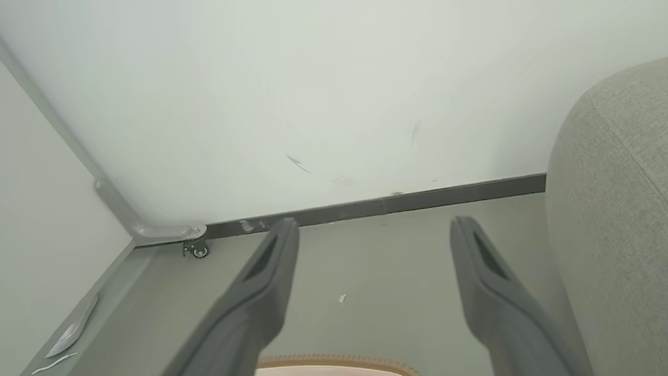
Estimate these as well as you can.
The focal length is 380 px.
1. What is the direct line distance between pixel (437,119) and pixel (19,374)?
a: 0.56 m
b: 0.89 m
b
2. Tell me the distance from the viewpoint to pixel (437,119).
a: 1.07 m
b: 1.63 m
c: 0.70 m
c
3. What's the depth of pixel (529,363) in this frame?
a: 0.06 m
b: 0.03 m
a
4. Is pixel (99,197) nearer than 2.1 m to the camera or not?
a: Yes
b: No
a
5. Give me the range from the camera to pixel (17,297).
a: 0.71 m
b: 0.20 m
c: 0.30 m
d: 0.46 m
a
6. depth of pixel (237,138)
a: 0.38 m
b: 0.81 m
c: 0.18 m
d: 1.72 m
b
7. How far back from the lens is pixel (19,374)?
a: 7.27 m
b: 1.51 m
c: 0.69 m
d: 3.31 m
c
